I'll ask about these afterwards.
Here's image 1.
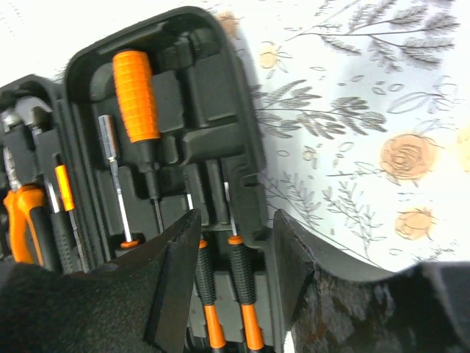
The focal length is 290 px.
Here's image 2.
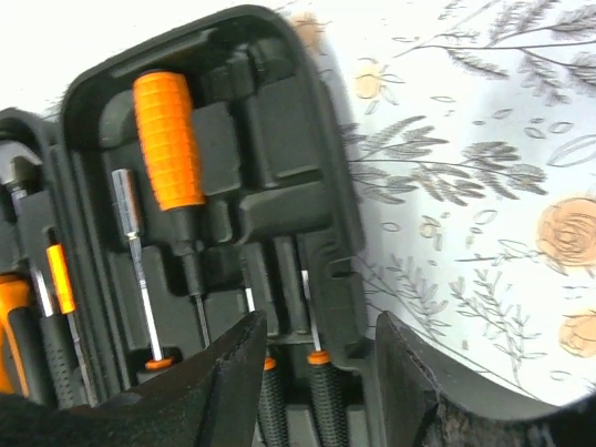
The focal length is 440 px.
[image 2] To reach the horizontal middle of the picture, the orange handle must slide right.
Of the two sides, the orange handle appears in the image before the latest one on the left.
